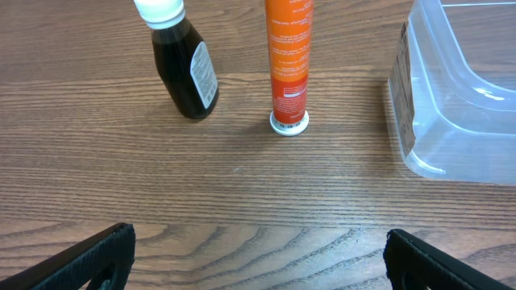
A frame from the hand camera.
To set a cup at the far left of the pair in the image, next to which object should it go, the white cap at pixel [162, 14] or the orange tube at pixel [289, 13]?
The white cap

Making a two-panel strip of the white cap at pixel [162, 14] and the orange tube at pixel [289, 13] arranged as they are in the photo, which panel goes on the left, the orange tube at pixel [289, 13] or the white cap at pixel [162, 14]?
The white cap

